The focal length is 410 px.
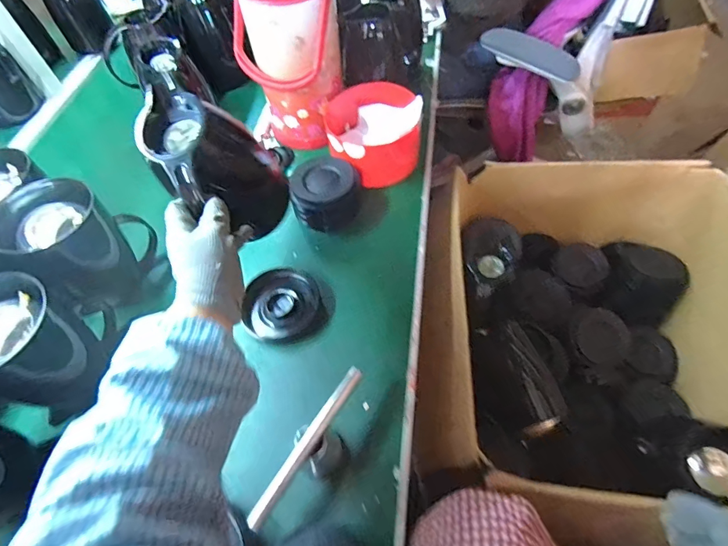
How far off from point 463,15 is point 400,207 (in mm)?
749

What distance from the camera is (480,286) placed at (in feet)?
2.275

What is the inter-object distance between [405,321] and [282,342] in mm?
191

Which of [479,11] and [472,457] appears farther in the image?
[479,11]

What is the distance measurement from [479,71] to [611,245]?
637 mm

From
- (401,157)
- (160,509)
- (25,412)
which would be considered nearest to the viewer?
(160,509)

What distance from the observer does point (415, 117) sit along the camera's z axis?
723 mm

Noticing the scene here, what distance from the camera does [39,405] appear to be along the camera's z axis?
0.560 metres

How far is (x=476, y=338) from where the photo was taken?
2.629 ft

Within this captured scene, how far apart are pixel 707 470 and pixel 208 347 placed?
76.5 cm

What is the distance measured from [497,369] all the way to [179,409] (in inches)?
24.90

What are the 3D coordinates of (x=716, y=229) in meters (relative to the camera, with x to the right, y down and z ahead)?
(0.694, -0.085, 0.811)

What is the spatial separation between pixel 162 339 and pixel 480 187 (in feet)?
2.334

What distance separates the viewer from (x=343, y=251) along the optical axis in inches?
28.61

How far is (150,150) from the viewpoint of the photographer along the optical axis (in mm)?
413

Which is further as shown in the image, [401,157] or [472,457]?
[401,157]

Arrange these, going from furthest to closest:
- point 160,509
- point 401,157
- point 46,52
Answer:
1. point 46,52
2. point 401,157
3. point 160,509

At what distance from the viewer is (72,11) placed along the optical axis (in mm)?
1027

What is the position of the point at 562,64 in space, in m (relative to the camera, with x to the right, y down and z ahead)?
(0.497, -0.522, 1.032)

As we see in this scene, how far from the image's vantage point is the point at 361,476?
512mm

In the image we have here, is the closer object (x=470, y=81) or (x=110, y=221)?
(x=110, y=221)

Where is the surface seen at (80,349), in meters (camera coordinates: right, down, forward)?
(-0.375, 0.102, 0.545)

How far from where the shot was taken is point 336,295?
671 millimetres
